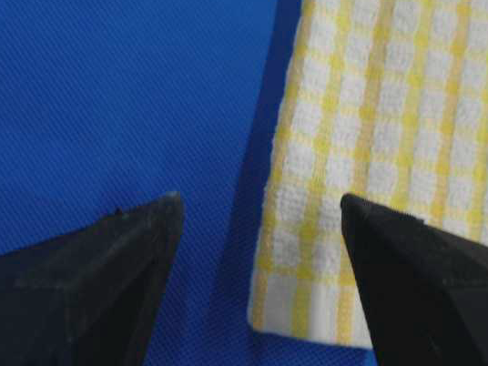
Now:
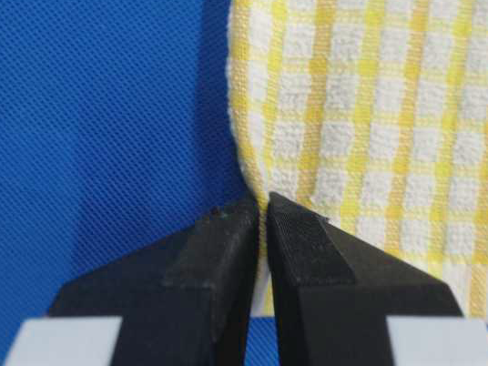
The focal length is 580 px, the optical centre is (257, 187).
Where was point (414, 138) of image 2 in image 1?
[452, 183]
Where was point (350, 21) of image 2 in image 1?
[396, 79]
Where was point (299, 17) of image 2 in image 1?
[353, 73]
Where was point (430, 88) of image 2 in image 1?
[464, 141]
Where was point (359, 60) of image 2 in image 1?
[403, 111]
